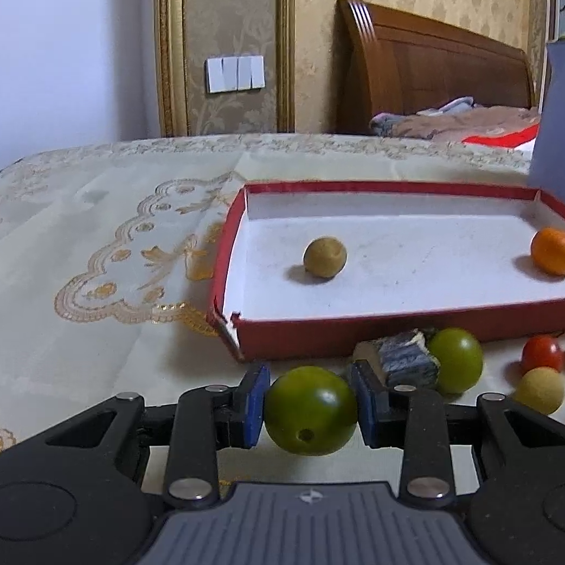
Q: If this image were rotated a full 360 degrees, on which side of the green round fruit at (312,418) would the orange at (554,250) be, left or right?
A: Right.
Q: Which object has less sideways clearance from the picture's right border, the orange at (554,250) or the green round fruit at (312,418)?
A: The orange.
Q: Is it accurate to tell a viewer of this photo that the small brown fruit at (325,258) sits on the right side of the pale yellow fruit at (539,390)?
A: No.
